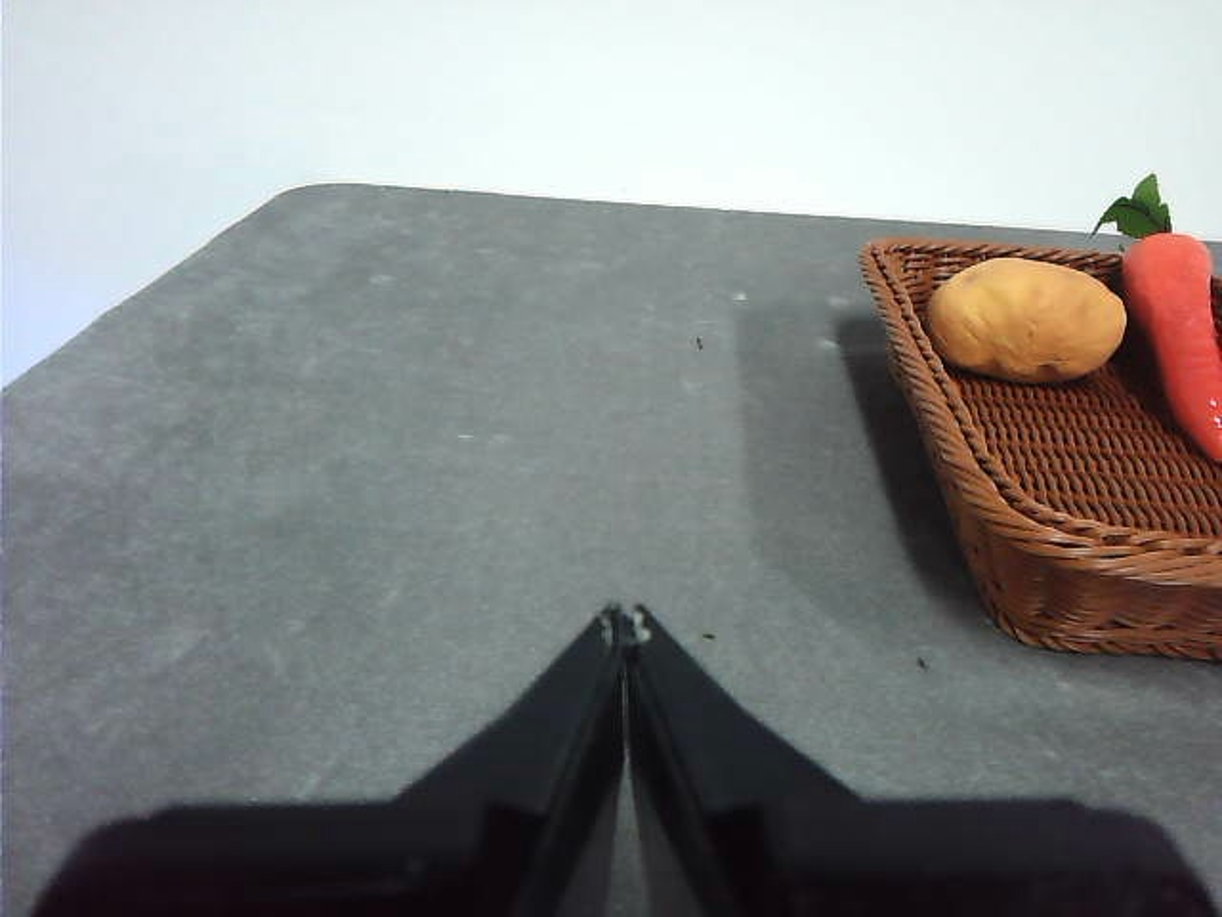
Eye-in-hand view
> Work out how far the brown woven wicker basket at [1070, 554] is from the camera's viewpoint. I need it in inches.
Looks like 10.0 inches.
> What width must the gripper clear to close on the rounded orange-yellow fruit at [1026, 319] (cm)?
That'd be about 6.0 centimetres.
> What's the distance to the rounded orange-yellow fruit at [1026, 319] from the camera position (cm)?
I'd say 42.6 centimetres.
